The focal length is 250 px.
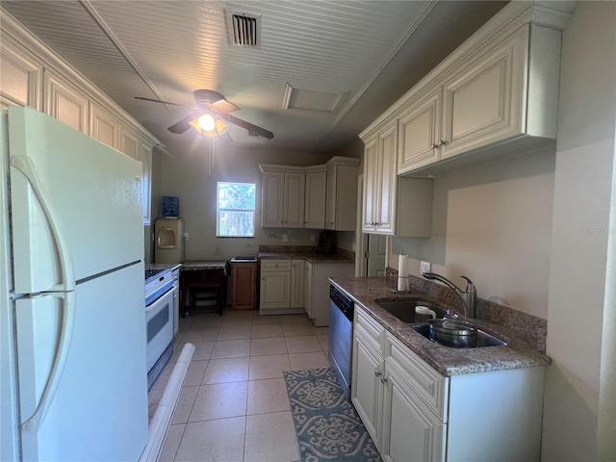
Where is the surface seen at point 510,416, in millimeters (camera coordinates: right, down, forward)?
(887, 811, 1101)

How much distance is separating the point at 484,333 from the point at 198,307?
4.04m

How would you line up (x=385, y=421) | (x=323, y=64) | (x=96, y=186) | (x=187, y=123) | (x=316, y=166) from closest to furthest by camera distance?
1. (x=96, y=186)
2. (x=385, y=421)
3. (x=323, y=64)
4. (x=187, y=123)
5. (x=316, y=166)

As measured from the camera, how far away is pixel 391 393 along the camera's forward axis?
144cm

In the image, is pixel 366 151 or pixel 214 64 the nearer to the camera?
pixel 214 64

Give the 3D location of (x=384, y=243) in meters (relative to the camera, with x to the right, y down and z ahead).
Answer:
(1.08, 0.17, 3.56)

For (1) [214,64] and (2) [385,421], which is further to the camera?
(1) [214,64]

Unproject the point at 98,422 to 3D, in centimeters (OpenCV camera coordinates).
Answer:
(-88, 80, 106)

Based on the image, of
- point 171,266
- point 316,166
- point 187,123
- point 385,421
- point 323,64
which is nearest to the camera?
point 385,421

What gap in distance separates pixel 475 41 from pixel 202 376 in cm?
321

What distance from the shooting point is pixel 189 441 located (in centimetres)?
171

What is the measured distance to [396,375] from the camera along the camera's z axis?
138cm

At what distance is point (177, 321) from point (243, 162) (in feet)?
9.20

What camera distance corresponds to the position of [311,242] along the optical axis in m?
4.83

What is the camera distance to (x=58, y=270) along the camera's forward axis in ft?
2.77

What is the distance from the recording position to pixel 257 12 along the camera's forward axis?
1.51 meters

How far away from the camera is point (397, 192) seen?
2.09 meters

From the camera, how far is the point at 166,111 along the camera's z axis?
301cm

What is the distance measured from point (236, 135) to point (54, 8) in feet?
7.82

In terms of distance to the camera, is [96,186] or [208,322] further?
[208,322]

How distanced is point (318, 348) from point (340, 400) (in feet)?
2.98

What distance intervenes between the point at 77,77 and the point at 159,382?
260 centimetres

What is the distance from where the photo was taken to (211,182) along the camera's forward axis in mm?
4488
